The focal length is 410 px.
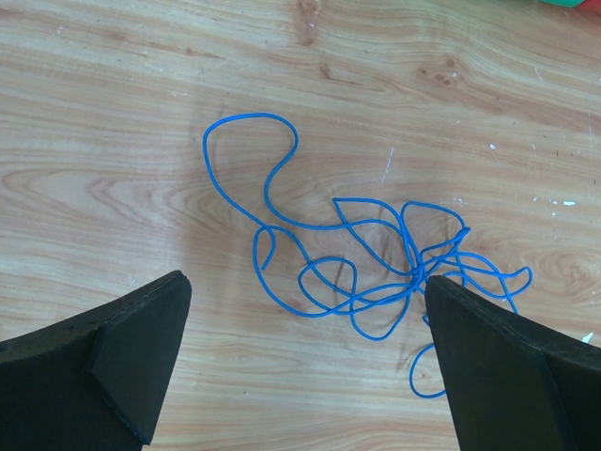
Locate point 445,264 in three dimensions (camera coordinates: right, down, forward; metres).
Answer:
(0.094, 0.025, 0.260)

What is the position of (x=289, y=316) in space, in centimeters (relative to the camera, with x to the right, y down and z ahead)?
(-0.7, 5.6, 24.8)

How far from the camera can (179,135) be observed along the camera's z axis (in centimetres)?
22.7

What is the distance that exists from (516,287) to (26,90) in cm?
31.5

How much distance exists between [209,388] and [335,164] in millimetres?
155

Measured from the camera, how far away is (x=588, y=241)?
274 millimetres

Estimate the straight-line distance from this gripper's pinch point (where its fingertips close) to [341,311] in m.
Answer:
0.09

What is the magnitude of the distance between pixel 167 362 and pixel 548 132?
0.869ft

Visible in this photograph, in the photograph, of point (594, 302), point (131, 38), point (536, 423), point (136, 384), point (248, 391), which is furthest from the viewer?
point (594, 302)

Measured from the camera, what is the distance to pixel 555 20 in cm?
25.2

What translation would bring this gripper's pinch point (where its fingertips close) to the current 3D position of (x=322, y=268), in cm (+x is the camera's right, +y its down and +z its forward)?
(1.1, 0.6, 9.9)

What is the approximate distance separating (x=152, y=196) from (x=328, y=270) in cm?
11.1

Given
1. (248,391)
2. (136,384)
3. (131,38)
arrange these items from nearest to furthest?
1. (136,384)
2. (131,38)
3. (248,391)

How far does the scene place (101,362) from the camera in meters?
0.09

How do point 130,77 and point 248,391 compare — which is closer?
point 130,77

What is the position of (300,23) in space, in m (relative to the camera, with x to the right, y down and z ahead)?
(0.000, -0.114, 0.230)

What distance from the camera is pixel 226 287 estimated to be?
0.790ft

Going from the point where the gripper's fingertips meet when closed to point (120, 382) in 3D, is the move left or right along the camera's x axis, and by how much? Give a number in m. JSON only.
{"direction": "left", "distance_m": 0.046}

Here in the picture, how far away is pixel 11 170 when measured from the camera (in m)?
0.22

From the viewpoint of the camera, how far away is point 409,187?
250 mm

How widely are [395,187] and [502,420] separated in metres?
0.17

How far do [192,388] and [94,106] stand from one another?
17.0 cm

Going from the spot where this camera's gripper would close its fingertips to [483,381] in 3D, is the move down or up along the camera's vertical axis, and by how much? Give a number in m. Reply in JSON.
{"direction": "down", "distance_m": 0.019}

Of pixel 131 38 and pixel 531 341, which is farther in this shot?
pixel 131 38

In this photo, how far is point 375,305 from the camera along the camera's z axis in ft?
0.81

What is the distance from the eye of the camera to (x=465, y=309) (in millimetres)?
111

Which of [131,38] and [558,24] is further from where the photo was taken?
[558,24]
